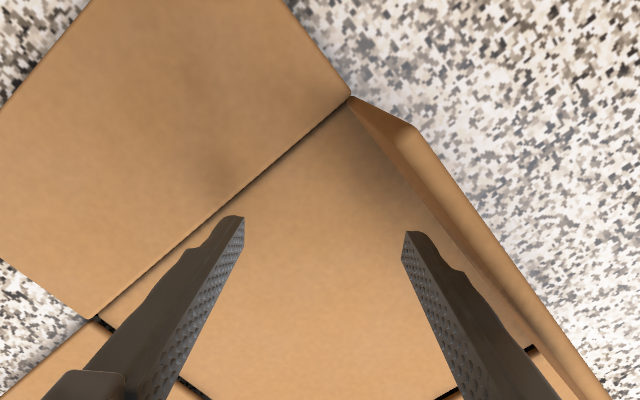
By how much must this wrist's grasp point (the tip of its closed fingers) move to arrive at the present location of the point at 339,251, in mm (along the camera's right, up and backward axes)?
(10, -12, -36)

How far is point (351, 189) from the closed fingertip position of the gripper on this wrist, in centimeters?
3.7

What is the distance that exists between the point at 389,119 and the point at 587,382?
3.77 inches

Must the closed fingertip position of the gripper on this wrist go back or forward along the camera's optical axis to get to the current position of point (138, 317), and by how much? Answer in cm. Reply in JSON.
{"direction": "back", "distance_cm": 7.9}

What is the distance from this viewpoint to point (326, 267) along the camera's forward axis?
8.15 inches

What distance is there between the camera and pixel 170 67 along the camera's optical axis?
0.158 meters

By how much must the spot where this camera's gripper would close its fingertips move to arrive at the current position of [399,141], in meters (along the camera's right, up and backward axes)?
(0.015, 0.032, 0.098)

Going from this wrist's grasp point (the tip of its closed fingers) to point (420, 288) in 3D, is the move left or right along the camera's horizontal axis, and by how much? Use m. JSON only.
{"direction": "right", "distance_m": 0.040}

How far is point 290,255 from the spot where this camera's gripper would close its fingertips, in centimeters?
4.4

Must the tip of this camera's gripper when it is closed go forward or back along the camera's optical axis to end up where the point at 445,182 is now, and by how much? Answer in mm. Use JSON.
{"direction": "back", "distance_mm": 95}

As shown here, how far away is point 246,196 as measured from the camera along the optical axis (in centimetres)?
18.9

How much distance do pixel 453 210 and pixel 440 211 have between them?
0.017 metres

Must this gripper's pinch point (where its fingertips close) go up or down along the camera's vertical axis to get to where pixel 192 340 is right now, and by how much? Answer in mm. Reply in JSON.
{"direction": "down", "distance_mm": 23}

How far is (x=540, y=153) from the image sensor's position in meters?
0.189

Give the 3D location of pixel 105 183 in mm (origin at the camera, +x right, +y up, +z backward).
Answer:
(-117, 9, -178)

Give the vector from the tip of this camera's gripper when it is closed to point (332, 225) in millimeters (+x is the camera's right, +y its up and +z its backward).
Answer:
(5, 4, -30)

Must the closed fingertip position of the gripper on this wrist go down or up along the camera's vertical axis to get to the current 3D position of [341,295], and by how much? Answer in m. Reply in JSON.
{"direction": "down", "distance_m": 0.043}

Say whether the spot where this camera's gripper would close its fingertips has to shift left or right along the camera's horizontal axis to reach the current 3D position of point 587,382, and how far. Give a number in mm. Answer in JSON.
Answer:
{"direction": "right", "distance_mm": 76}

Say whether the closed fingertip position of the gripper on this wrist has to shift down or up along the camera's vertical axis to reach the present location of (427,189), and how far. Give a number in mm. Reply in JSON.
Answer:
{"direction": "up", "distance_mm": 22}

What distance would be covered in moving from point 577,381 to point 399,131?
9.4 cm
